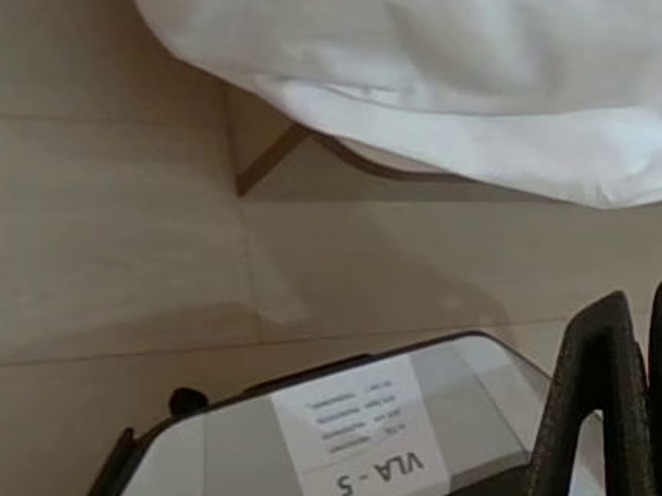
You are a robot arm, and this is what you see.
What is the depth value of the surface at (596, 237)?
111.5cm.

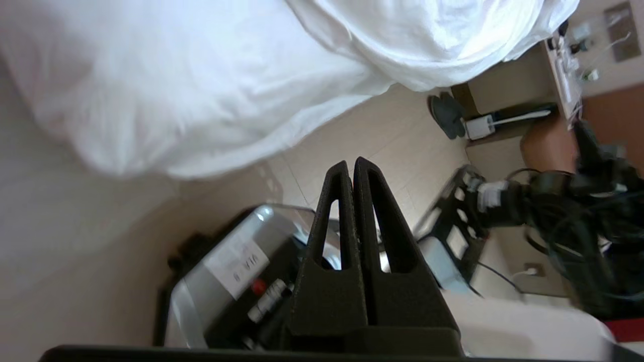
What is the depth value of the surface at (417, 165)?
157.1cm.

